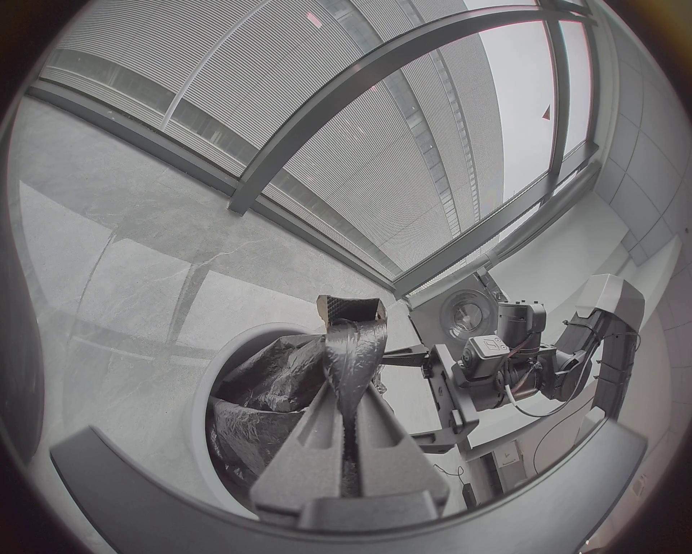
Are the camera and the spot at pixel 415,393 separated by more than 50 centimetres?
Yes.

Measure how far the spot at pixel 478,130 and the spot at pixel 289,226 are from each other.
108.1 centimetres.

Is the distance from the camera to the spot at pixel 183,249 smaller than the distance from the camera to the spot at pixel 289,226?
Yes.

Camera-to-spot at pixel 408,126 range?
62.5 centimetres.

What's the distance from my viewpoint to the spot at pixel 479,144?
73.6 centimetres.

